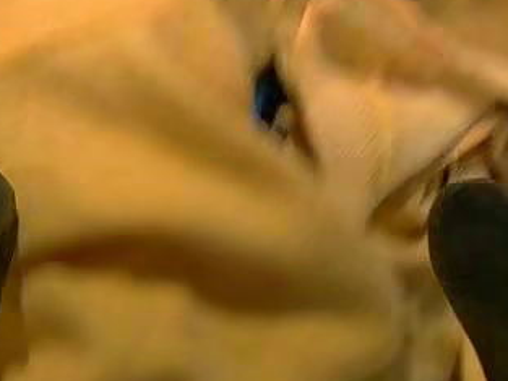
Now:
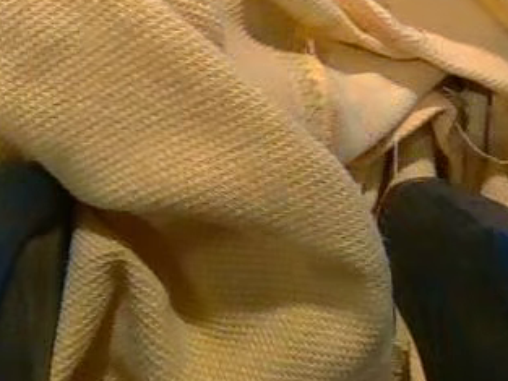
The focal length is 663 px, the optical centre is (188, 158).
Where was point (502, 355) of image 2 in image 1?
on the gripper
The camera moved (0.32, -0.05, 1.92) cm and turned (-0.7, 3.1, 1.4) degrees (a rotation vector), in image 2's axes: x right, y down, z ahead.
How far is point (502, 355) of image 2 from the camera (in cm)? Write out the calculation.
Same point in image 1: it moves with the camera, so can't triangulate
Estimated depth ≈ 7.0 cm
